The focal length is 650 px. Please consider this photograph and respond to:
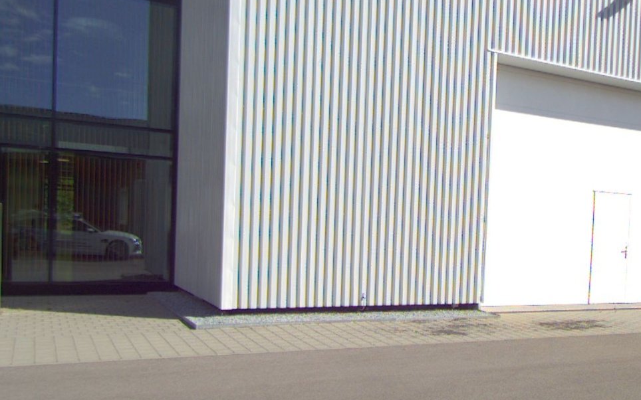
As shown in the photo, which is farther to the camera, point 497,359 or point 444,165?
point 444,165

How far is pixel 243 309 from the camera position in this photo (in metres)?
9.63

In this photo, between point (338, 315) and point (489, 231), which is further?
point (489, 231)

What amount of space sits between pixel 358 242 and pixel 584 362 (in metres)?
4.10

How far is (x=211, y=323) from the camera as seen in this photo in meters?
8.78

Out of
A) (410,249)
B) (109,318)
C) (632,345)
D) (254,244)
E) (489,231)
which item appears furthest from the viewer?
(489,231)

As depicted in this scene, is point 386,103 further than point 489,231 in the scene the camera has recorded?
No

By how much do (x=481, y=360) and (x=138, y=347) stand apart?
3.82m

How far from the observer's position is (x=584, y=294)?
514 inches

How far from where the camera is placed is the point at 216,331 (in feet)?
27.5

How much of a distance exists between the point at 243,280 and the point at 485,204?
4.99m

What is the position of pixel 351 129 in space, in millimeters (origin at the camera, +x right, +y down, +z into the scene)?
(493, -1044, 10316)

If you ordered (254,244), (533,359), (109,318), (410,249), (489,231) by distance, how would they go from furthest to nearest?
1. (489,231)
2. (410,249)
3. (254,244)
4. (109,318)
5. (533,359)

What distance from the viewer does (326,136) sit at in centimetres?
1016

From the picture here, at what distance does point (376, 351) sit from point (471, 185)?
15.1ft

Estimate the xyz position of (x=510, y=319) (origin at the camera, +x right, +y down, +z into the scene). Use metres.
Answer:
(3.01, 1.82, 10.04)

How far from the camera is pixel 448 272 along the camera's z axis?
36.1ft

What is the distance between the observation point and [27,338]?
7.61m

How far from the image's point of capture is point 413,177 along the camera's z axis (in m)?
10.7

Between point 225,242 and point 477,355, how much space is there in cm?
397

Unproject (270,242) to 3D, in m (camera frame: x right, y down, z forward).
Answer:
(-0.72, 0.61, 9.78)

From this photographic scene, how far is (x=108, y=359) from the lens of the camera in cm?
668

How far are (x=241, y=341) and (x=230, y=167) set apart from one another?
9.14ft
